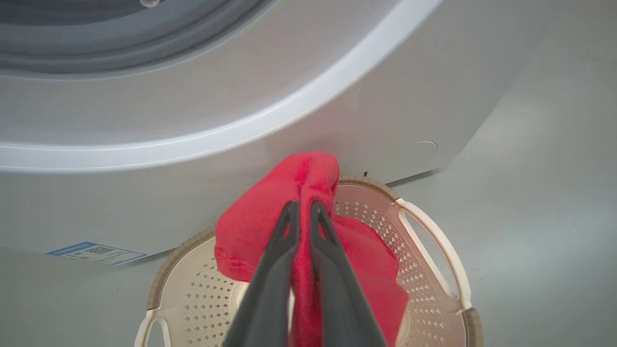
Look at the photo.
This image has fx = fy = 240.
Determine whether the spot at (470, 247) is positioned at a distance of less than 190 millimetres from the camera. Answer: no
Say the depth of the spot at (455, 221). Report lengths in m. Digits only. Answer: 0.41
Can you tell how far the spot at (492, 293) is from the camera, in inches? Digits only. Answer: 14
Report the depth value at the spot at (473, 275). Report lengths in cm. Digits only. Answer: 38
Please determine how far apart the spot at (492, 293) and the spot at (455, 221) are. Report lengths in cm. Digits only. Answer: 12
